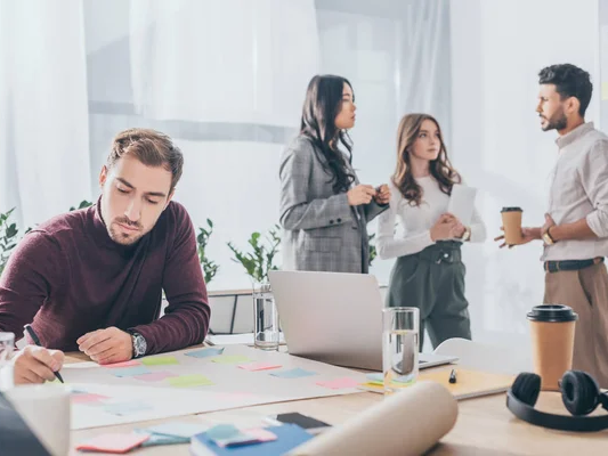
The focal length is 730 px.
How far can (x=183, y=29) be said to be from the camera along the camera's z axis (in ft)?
12.4

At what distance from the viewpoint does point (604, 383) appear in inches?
113

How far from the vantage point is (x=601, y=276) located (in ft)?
9.64

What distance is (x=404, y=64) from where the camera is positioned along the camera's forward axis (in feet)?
14.9

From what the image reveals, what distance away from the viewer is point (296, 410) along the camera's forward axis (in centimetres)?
112

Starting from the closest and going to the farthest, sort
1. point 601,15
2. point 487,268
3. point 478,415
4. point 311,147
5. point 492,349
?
point 478,415 < point 492,349 < point 311,147 < point 601,15 < point 487,268

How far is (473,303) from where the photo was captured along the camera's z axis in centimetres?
429

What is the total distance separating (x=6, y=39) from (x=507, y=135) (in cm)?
263

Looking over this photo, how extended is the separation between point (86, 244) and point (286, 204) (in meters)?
1.15

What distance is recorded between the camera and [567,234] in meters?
2.91

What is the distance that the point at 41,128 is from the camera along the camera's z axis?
343 centimetres

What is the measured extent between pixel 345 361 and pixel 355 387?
22 centimetres

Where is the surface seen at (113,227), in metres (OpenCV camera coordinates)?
(-0.47, 0.00, 1.82)

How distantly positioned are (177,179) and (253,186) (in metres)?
2.04

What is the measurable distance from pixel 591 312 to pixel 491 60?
1826 mm

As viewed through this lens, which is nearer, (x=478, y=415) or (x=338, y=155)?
(x=478, y=415)

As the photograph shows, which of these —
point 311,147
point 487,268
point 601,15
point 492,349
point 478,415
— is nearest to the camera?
point 478,415

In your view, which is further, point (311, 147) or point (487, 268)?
point (487, 268)

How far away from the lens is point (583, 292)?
2.94 m

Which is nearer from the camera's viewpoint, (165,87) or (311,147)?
(311,147)

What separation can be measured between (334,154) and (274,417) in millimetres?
1992

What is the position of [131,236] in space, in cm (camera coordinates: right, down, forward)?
(-43, 2, 182)

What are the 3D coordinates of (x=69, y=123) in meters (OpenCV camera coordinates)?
(-1.12, -0.50, 3.49)
